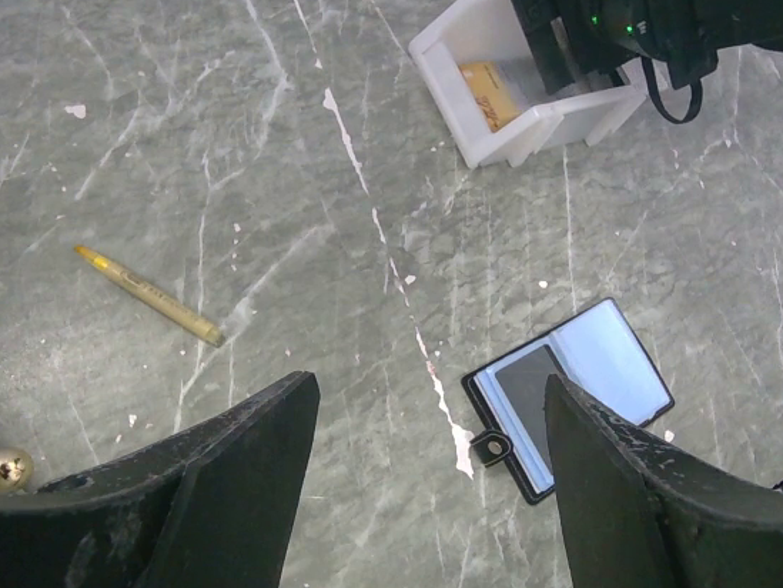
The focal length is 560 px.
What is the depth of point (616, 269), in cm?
48.9
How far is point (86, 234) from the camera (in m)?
0.362
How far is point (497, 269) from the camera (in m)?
0.451
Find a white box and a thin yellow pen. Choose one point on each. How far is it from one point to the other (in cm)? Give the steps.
White box: at (479, 26), depth ≈ 44.6 cm
Thin yellow pen: at (126, 279), depth ≈ 35.5 cm
Offset across the image ≈ 31.2 cm
Depth offset = 44.6 − 35.5 = 9.1 cm
Total distance = √(offset across the image² + depth offset²) = √(31.2² + 9.1²) = 32.5 cm
